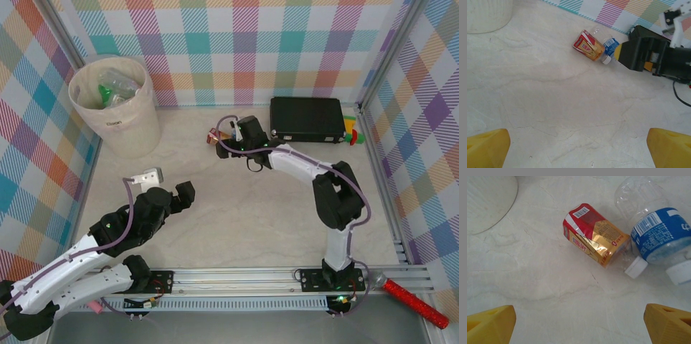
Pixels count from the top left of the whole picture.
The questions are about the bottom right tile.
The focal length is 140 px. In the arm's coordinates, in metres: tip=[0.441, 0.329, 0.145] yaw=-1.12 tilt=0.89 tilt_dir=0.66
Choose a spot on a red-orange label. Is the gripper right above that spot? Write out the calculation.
Red-orange label: at (597, 239)
Going straight down, the gripper lands at: (601, 316)
Gap right in the image ≈ 0.009 m (measured parallel to the ground, though from here the point appears left of the landing spot)
Gap up in the image ≈ 0.096 m
Image right, in the arm's axes = (cos(yaw), sin(yaw)) = (cos(-1.12), sin(-1.12)) = (0.436, -0.900)
Image up, in the arm's axes = (-sin(yaw), cos(yaw)) = (0.900, 0.436)
Move = gap right × image right + gap up × image up = 0.009 × (0.436, -0.900) + 0.096 × (0.900, 0.436) = (0.090, 0.034) m
Target = tip + move = (0.441, 0.329) + (0.090, 0.034) = (0.531, 0.363) m
Distance to move = √(0.090² + 0.034²) = 0.096 m
Lined up (within 0.02 m)? 0.096 ≥ 0.02, so no
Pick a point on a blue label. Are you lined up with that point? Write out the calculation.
Blue label: at (662, 235)
Going straight down, the gripper lands at: (601, 316)
Gap right in the image ≈ 0.085 m
Gap up in the image ≈ 0.084 m
Image right, in the arm's axes = (cos(yaw), sin(yaw)) = (cos(-1.12), sin(-1.12)) = (0.436, -0.900)
Image up, in the arm's axes = (-sin(yaw), cos(yaw)) = (0.900, 0.436)
Move = gap right × image right + gap up × image up = 0.085 × (0.436, -0.900) + 0.084 × (0.900, 0.436) = (0.113, -0.040) m
Target = tip + move = (0.441, 0.329) + (0.113, -0.040) = (0.554, 0.289) m
Distance to move = √(0.113² + (-0.040)²) = 0.120 m
Lined up (within 0.02 m)? 0.120 ≥ 0.02, so no
